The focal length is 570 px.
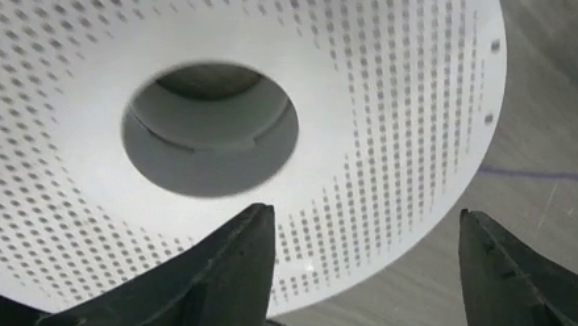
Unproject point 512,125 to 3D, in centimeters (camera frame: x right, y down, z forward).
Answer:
(11.9, -2.0, 28.8)

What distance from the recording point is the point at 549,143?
30.0 cm

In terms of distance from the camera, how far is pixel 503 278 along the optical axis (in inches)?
3.72

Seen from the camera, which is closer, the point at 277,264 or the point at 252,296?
the point at 252,296

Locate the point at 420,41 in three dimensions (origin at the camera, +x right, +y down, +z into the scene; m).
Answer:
(0.041, -0.038, 0.174)

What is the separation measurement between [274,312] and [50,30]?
143 mm

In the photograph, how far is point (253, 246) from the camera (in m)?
0.13

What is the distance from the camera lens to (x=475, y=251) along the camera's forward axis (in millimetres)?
121

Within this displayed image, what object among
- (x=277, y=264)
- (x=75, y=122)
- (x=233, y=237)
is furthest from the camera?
(x=277, y=264)

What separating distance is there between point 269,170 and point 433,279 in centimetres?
20.0

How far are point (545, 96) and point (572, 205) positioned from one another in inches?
3.76

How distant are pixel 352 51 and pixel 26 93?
94 mm

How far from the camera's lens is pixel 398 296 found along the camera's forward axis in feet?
1.21

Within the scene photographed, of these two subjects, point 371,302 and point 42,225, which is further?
point 371,302

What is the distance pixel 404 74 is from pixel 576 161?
0.609 ft

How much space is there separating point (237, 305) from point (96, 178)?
96 millimetres

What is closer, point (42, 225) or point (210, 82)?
point (42, 225)

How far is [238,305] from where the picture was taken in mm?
116

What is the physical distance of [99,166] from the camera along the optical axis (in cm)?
18.9

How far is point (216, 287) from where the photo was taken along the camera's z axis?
9.9 centimetres

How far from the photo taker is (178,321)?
0.08 metres

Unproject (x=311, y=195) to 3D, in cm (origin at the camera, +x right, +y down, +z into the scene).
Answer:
(0.9, 1.2, 20.9)

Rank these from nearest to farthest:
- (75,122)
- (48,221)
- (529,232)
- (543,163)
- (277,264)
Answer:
(75,122), (48,221), (277,264), (543,163), (529,232)
